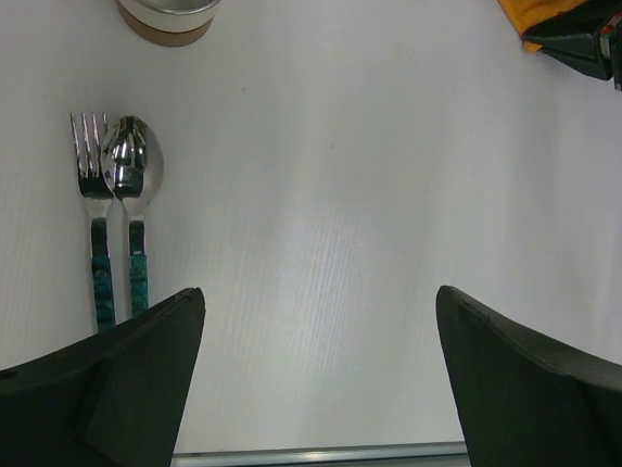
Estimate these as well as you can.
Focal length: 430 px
**camera to the spot at pixel (433, 338) distance pls**
Approximately 41.6 centimetres

**The spot at pixel (16, 1) vs the spot at pixel (36, 390): is the first one nearer the camera?**
No

**What's the z-distance of the spot at pixel (522, 180) from the camera?**
Approximately 43.4 centimetres

**Tell me how much more distant the spot at pixel (428, 273) is than the spot at pixel (7, 295).**
Approximately 11.3 centimetres

**how far between the spot at pixel (428, 273) and the spot at pixel (239, 336)**
Approximately 18.7 centimetres

